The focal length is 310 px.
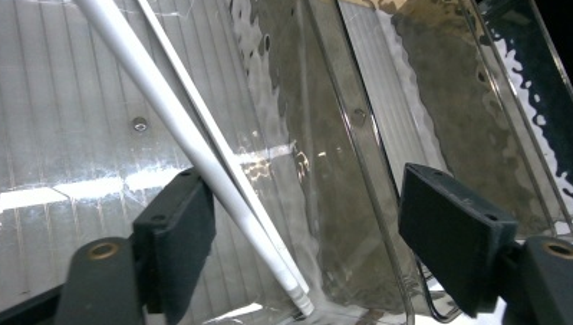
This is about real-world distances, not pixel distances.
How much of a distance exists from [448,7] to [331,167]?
0.22 metres

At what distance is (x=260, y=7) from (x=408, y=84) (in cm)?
18.4

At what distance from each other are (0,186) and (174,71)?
0.10 meters

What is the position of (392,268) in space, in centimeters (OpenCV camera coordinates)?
(4.7, 4.7, 13.8)

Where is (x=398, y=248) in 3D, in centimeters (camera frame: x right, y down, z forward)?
(5.0, 3.8, 14.0)

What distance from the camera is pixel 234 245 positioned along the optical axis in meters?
0.18

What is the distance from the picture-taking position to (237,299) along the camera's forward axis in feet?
0.56

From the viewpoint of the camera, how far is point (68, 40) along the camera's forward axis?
16.1 cm

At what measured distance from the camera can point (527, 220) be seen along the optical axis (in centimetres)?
25.0

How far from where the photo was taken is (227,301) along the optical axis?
16.8cm

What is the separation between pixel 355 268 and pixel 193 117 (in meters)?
0.12

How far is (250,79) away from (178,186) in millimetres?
142

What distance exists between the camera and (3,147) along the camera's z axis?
0.444 feet

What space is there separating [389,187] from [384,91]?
0.560 ft

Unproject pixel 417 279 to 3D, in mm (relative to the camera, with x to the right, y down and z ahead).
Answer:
(58, 52, 139)

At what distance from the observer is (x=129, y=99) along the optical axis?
0.17m

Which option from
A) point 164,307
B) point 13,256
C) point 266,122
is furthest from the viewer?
point 266,122

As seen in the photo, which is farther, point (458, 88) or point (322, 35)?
point (458, 88)

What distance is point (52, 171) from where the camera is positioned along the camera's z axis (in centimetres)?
14.2

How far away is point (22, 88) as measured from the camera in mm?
145

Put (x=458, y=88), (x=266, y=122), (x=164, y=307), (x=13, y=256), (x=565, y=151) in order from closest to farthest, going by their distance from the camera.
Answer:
(x=164, y=307) → (x=13, y=256) → (x=266, y=122) → (x=458, y=88) → (x=565, y=151)

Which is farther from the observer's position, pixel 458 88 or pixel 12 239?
pixel 458 88

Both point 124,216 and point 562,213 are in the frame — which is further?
point 562,213
